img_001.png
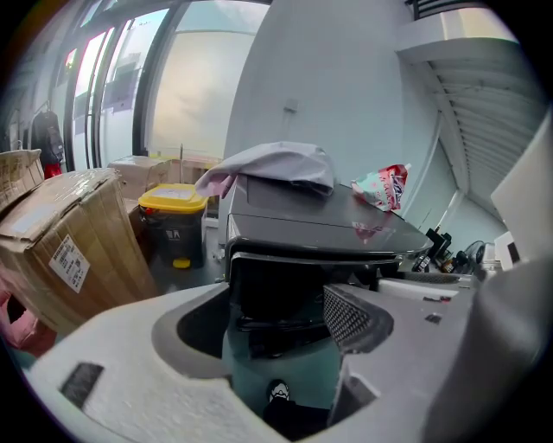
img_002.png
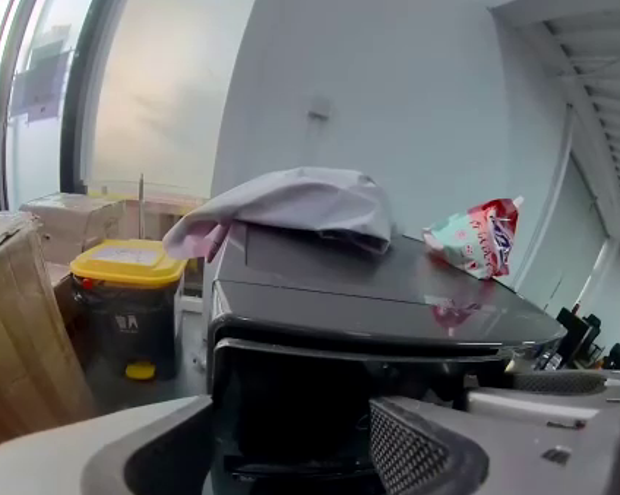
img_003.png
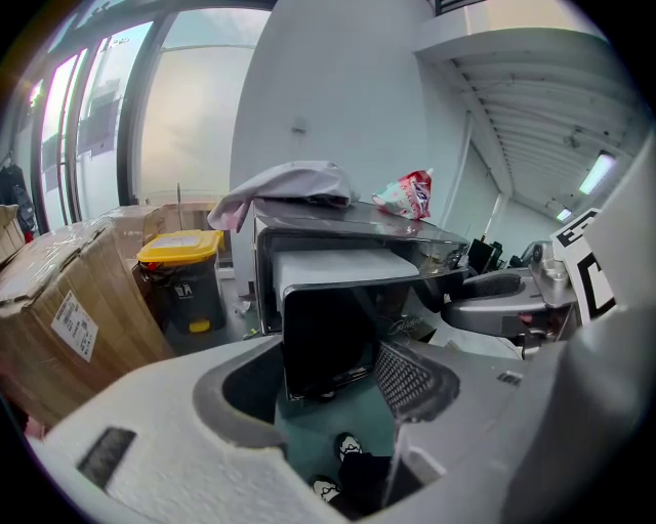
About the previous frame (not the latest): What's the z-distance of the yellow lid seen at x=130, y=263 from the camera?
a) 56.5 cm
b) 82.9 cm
a)
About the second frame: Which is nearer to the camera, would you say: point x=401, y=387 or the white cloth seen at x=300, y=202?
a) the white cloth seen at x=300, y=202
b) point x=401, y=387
b)
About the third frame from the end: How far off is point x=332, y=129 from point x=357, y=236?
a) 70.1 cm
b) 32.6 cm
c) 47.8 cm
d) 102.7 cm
d)
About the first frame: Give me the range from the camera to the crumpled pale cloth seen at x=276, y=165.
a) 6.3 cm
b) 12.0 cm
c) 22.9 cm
c)
